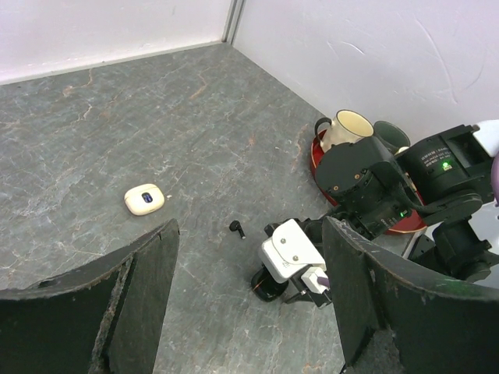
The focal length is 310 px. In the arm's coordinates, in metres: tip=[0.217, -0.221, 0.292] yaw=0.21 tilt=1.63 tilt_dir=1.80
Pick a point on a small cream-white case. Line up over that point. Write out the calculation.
Small cream-white case: at (144, 199)
Where the gripper would land: (182, 365)
Gap right in the image: about -0.090 m
Gap up in the image: about 0.202 m
Image right, in the arm's axes = (cos(yaw), sin(yaw)) = (cos(0.21), sin(0.21)) = (0.978, 0.208)
Image up, in the arm's axes = (-sin(yaw), cos(yaw)) = (-0.208, 0.978)
Move = gap right * image right + gap up * image up = -0.090 * (0.978, 0.208) + 0.202 * (-0.208, 0.978) = (-0.130, 0.179) m
New position = tip + move = (0.217, -0.221) + (-0.130, 0.179) = (0.087, -0.042) m
Distance to move = sqrt((-0.130)^2 + 0.179^2) = 0.221 m
Already lined up (within 0.02 m)? 0.221 >= 0.02, so no
